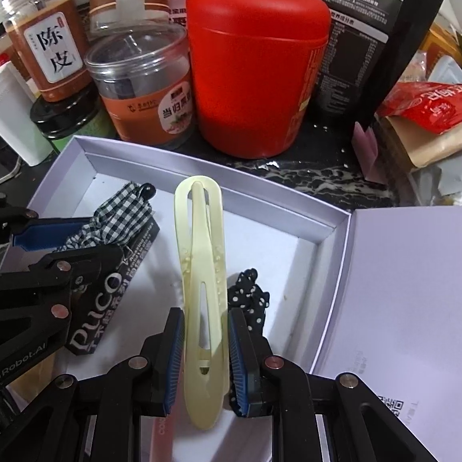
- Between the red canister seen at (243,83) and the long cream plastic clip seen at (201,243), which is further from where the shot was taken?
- the red canister
